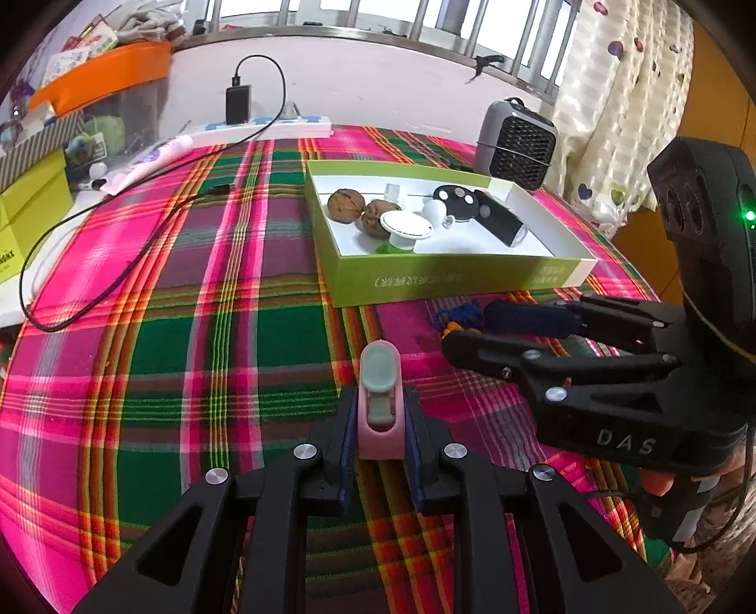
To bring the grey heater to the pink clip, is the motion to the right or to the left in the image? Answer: left
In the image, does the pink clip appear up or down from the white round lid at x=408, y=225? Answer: down
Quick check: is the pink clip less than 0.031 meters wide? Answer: yep
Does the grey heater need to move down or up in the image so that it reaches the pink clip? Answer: down
